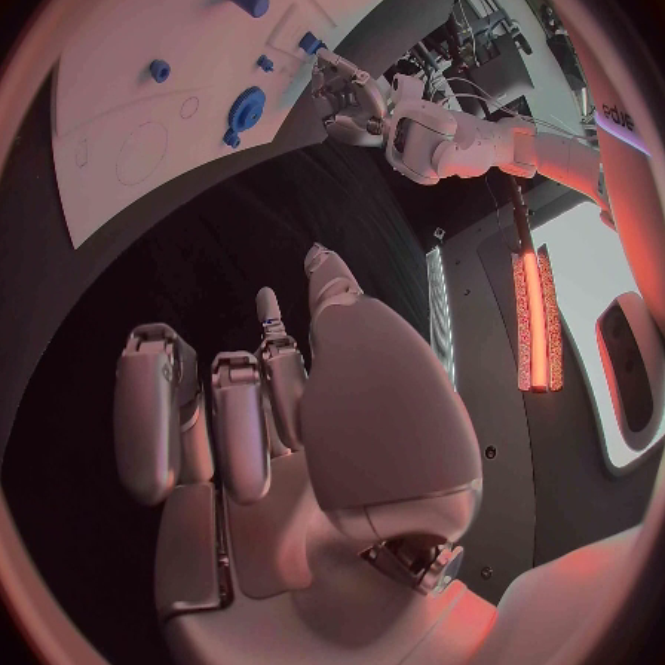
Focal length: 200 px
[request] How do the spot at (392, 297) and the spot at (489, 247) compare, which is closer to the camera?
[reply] Pretty sure it's the spot at (392, 297).
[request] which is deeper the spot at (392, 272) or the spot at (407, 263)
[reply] The spot at (407, 263) is farther.
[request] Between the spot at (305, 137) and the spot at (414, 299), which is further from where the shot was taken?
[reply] The spot at (414, 299), I'd say.
